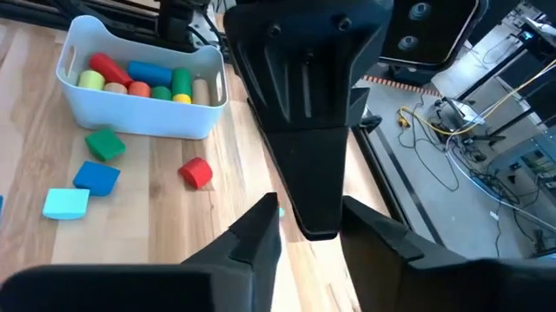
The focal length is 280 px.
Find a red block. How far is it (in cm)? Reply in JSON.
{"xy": [195, 172], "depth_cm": 37.7}
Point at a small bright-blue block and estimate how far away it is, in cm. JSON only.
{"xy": [95, 178], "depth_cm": 31.7}
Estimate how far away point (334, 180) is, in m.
0.095
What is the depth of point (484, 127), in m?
2.938
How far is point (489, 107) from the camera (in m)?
2.971
